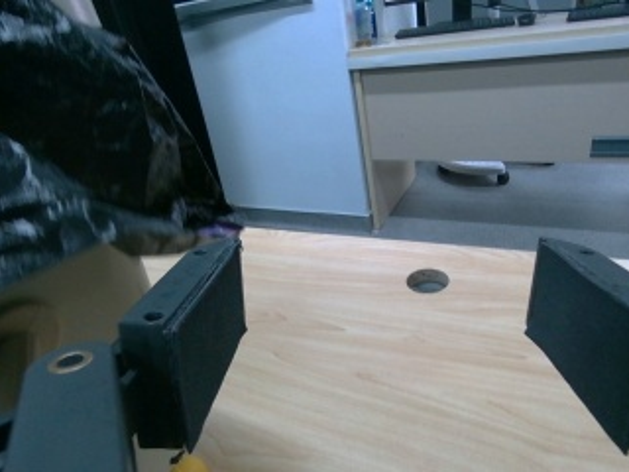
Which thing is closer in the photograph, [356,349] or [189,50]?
[356,349]

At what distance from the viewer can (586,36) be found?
1.123 metres

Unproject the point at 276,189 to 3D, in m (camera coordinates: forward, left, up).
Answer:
(1.976, 0.169, 0.211)

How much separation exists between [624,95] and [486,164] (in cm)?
80.3

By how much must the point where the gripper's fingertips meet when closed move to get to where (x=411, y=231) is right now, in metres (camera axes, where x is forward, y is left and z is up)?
(1.649, -0.391, 0.027)

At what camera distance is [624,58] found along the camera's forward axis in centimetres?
111.1

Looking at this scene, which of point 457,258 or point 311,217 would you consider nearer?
point 457,258

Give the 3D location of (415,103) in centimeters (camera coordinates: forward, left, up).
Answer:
(148.0, -35.9, 46.9)

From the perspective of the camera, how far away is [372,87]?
5.012ft

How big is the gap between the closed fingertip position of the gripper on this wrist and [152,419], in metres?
0.064

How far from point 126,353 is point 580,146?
1.531 meters

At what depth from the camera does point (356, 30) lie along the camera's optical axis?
150.2 centimetres

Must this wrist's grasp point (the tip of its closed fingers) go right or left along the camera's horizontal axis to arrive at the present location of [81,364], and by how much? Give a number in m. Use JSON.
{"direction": "left", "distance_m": 0.052}

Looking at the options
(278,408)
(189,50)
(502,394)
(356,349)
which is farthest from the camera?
(189,50)

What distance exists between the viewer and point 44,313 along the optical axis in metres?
0.185

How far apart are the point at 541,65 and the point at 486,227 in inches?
25.61

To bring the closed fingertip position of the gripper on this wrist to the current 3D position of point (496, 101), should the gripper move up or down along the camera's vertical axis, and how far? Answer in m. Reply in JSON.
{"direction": "up", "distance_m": 0.446}

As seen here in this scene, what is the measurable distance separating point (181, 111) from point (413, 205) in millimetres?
1056

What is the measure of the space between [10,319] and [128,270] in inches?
2.41

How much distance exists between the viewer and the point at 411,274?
50.7cm

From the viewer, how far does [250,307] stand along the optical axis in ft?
1.666

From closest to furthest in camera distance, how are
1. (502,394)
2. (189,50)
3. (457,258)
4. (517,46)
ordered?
(502,394) → (457,258) → (517,46) → (189,50)

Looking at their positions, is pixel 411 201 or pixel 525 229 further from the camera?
pixel 411 201

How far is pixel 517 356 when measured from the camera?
367 mm

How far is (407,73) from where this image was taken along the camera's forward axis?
1.438 meters

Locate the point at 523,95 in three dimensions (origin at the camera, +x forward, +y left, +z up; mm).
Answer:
(1291, -662, 445)

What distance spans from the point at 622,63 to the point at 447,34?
1.910ft
